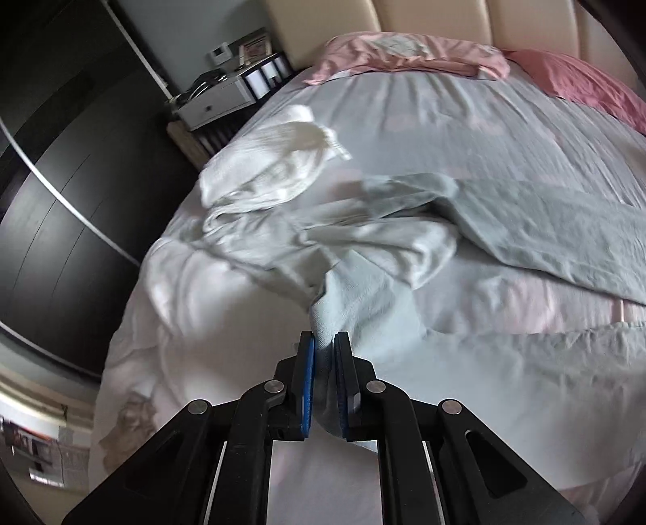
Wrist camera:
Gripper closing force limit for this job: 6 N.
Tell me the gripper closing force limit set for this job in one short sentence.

The gripper closing force limit is 6 N.

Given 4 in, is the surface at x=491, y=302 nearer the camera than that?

no

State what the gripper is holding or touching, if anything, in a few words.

A pale grey-green cloth

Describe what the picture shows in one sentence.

A two-fingered gripper reaches over a bed with rumpled pale fabrics and pink pillows, beside a small nightstand.

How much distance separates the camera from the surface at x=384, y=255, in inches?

8.0 in

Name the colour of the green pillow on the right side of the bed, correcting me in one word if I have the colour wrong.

Pink

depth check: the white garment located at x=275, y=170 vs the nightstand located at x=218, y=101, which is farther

the nightstand

